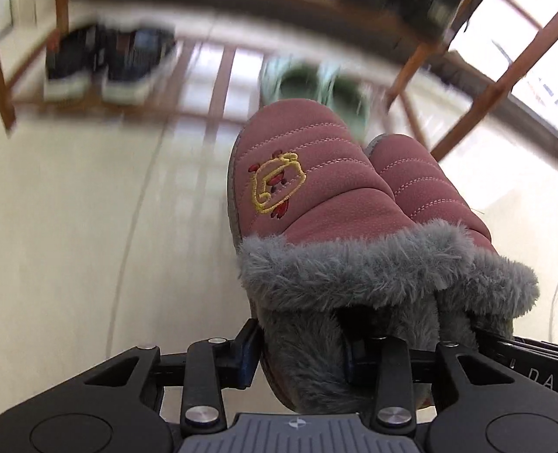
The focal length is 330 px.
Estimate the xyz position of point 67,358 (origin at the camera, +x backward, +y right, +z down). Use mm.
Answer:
(-269, -223, 132)

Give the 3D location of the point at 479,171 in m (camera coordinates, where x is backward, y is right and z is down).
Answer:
(-0.676, 0.479, -0.139)

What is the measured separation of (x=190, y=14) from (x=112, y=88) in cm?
42.6

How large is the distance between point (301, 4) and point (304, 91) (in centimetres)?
41.1

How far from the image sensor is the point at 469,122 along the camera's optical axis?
0.396 m

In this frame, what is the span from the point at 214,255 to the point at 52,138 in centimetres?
30.7

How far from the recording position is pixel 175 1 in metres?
0.644

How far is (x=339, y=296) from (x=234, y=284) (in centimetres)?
27.1

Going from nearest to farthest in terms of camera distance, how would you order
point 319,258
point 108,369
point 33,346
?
point 108,369, point 319,258, point 33,346

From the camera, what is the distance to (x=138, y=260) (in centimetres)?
34.8

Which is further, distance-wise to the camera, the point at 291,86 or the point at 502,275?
the point at 291,86

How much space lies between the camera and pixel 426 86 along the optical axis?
0.754 m

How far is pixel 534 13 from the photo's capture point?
21.55 inches

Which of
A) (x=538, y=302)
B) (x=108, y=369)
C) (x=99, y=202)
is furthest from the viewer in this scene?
(x=538, y=302)

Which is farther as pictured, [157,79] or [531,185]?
[531,185]

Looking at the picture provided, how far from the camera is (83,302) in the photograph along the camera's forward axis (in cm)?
30.3

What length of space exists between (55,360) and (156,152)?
0.297m

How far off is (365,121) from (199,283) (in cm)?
32.2

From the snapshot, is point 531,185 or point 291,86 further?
point 531,185

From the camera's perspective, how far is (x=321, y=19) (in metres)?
0.695

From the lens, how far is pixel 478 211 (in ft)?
1.948

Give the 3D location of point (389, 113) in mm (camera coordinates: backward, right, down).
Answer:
(-624, 225, -236)

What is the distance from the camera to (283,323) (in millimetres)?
117
